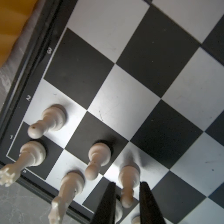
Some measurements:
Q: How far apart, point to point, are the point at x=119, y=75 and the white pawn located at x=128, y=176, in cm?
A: approximately 6.3 cm
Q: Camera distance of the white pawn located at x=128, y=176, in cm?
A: approximately 10.3 cm
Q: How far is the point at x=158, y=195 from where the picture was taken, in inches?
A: approximately 4.5 in
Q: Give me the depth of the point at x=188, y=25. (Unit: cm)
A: approximately 7.7 cm
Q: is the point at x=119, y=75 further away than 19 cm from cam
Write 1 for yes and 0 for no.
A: 0
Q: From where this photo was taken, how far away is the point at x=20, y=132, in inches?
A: approximately 4.8 in
